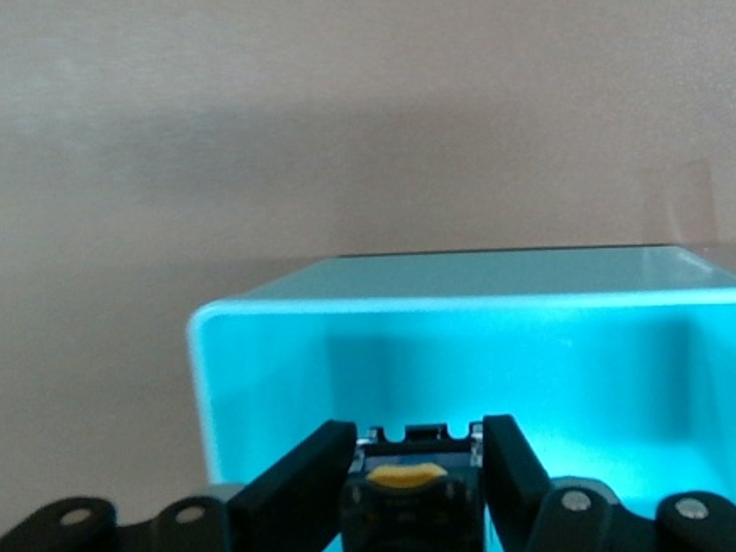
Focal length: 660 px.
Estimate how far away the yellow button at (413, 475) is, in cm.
12.2
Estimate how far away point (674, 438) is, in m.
0.231
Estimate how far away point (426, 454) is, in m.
0.133
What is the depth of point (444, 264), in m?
0.212
